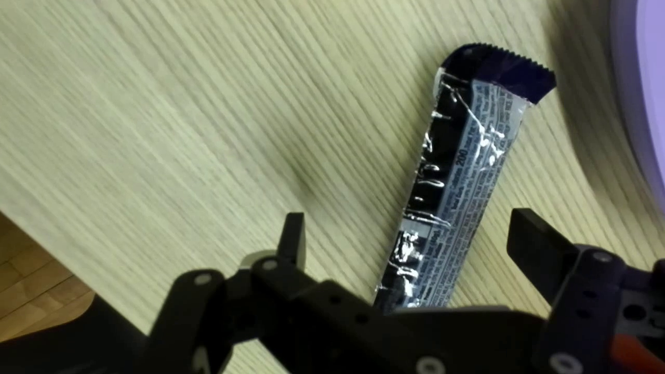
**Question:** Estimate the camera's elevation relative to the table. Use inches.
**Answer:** 6.6 inches

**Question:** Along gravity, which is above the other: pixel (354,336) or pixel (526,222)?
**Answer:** Pixel (354,336)

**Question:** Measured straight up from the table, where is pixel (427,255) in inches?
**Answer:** 0.9 inches

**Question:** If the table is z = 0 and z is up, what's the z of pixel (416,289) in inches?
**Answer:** 0.9 inches

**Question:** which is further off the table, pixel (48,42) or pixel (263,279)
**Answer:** Pixel (263,279)

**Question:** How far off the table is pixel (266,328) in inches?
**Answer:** 3.0 inches

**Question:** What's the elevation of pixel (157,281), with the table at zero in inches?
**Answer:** 0.0 inches

